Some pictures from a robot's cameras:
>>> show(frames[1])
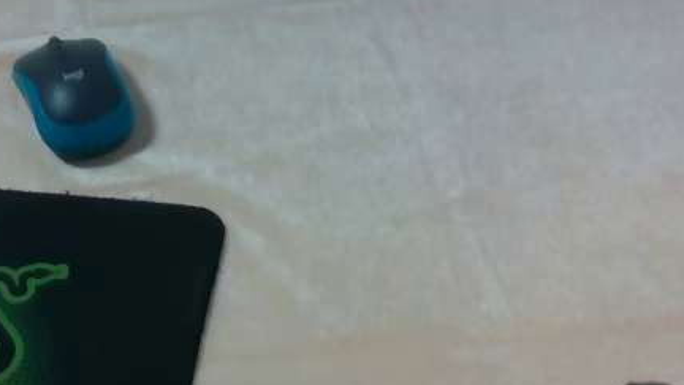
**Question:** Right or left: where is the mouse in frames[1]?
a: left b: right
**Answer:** a

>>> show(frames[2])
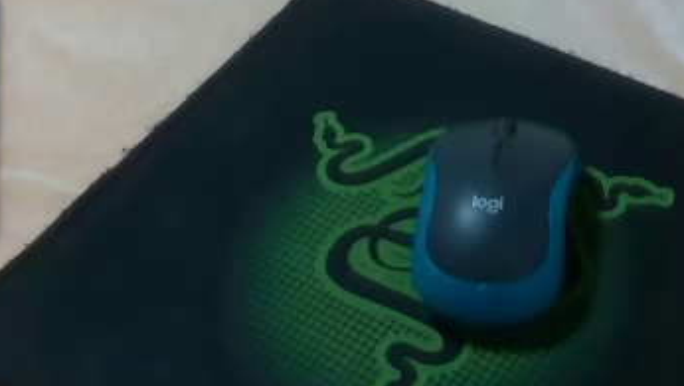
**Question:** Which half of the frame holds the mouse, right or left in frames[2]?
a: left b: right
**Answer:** b

